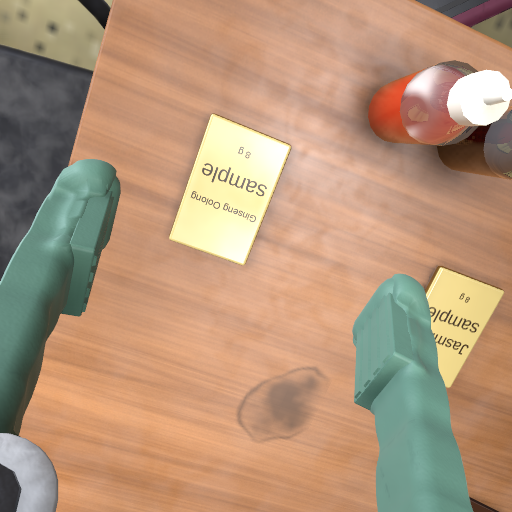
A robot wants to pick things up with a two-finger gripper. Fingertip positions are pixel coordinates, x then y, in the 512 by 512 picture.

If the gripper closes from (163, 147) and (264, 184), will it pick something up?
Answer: No

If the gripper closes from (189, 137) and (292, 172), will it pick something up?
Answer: Yes

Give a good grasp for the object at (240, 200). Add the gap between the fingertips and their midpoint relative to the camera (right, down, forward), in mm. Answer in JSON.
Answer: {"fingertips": [[177, 173], [278, 211]], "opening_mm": 90, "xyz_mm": [-22, -53, 346]}

